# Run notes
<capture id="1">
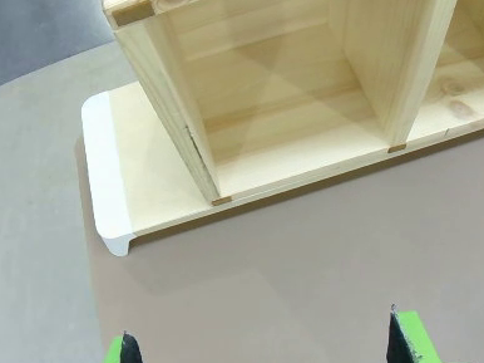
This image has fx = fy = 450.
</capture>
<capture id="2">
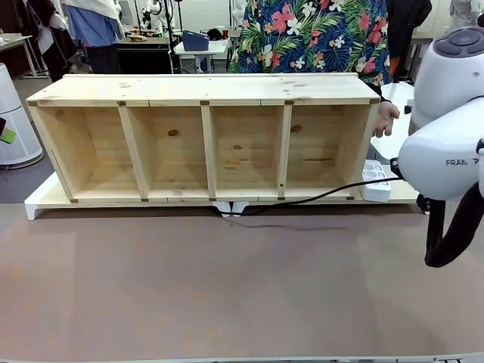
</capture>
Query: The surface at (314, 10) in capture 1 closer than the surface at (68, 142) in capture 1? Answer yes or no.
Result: Yes.
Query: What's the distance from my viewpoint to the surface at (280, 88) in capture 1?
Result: 0.496 m.
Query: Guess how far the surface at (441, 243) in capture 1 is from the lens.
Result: 0.474 m.
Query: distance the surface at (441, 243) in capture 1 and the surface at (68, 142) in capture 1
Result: 0.524 m.
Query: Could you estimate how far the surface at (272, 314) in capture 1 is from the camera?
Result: 0.468 m.
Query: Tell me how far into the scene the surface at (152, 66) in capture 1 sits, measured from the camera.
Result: 0.255 m.
